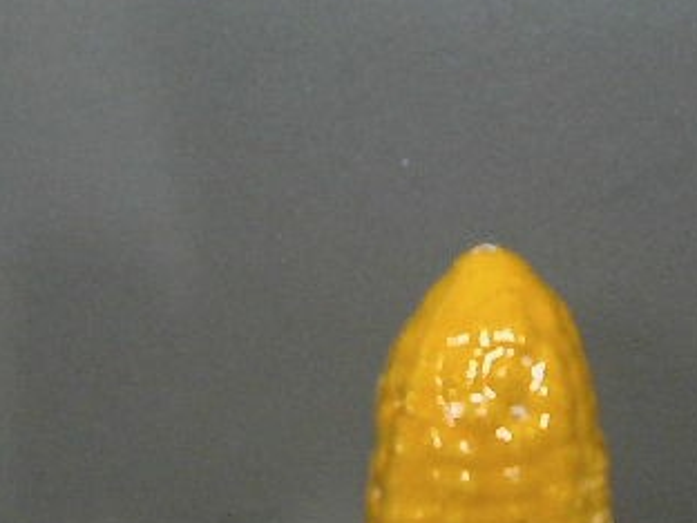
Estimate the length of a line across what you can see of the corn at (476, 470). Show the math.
True size: about 3.4 cm
Opposite edges: (369, 470), (608, 470)
Size in pixels = 608 - 369 = 239 px
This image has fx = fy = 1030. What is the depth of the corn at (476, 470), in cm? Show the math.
Distance = focal length * true size / size in pixels = 1030 * 3.4 / 239 = 14.7 cm
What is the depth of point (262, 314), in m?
0.19
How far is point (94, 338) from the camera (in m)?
0.19
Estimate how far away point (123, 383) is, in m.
0.19
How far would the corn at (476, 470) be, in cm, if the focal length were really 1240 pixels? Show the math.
Distance = focal length * true size / size in pixels = 1240 * 3.4 / 239 = 17.6 cm
